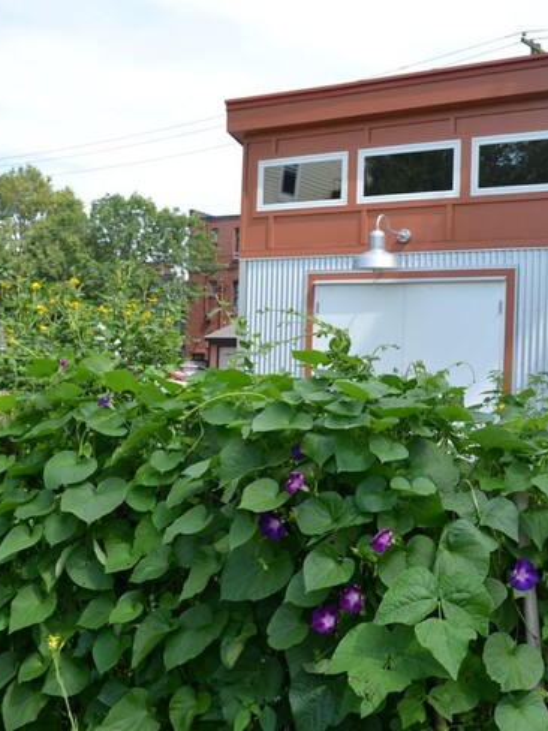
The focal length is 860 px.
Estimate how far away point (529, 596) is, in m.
1.813
